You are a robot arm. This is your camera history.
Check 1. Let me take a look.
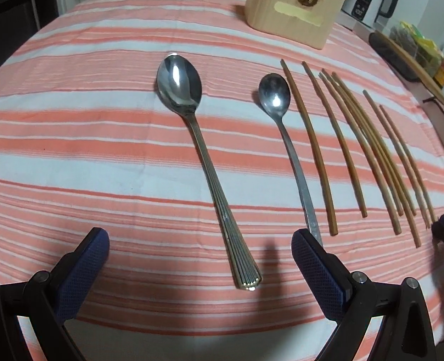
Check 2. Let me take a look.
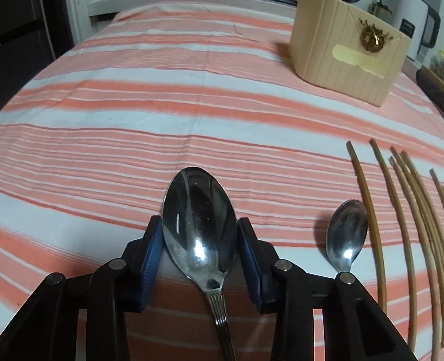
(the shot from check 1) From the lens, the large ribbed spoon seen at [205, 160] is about 0.15m away.
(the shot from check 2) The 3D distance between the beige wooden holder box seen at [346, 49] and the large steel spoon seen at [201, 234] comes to 0.27m.
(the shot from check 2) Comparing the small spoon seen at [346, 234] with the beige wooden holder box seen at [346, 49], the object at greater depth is the beige wooden holder box.
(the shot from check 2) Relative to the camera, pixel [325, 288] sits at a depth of 0.07m.
